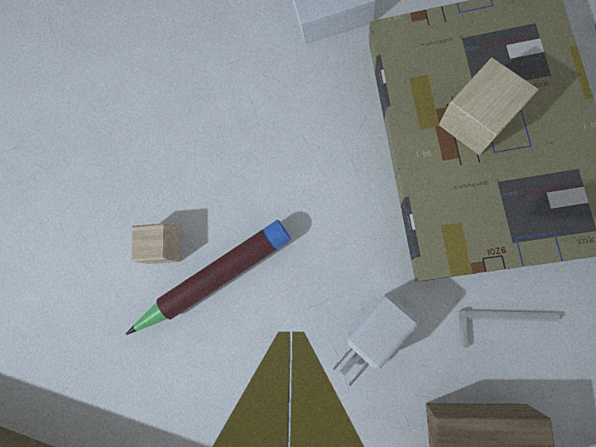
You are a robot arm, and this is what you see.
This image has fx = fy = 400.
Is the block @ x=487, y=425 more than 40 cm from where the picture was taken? no
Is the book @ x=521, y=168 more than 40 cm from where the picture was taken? no
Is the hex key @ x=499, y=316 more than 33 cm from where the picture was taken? no
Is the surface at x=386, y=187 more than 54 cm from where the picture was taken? no
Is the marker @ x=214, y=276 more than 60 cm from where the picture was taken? no
